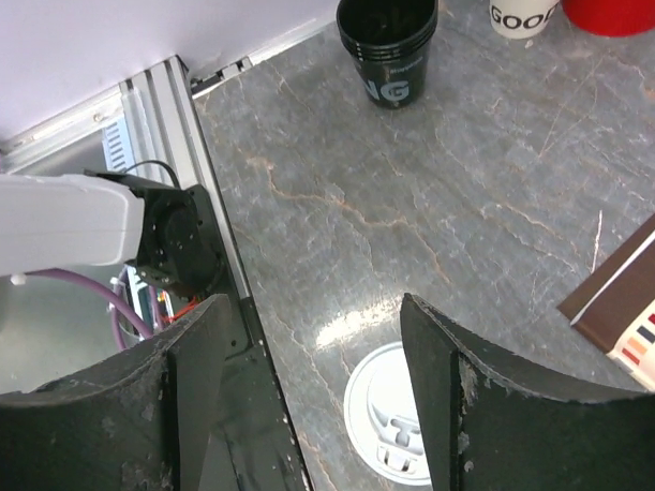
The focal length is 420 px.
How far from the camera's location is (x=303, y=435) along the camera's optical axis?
375mm

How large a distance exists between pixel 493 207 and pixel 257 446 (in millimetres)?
313

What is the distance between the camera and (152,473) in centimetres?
8.0

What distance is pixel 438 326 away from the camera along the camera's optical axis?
11.1 cm

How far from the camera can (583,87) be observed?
0.42 meters

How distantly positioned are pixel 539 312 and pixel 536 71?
25.5 centimetres

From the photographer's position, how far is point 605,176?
389 mm

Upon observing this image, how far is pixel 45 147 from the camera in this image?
0.56 m

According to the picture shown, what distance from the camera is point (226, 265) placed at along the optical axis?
1.445ft

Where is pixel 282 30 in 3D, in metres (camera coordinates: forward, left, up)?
(0.585, 0.063, 0.302)

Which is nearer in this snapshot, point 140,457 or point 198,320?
point 140,457

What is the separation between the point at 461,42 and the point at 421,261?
0.26 meters

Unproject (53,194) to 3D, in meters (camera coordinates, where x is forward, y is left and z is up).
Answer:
(0.252, 0.168, 0.031)

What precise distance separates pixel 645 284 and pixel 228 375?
0.38 metres

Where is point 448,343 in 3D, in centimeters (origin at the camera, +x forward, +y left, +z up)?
(9.9, -2.8, -2.3)

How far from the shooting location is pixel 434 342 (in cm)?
10.8

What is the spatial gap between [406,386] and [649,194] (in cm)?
29.3

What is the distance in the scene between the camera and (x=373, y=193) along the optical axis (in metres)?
0.44

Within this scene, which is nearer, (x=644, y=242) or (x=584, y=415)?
(x=584, y=415)

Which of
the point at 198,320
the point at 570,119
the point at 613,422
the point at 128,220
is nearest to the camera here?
the point at 613,422

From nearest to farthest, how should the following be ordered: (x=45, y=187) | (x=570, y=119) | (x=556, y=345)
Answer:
(x=45, y=187), (x=556, y=345), (x=570, y=119)

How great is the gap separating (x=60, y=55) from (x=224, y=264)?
1.136ft

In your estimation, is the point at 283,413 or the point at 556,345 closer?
the point at 556,345
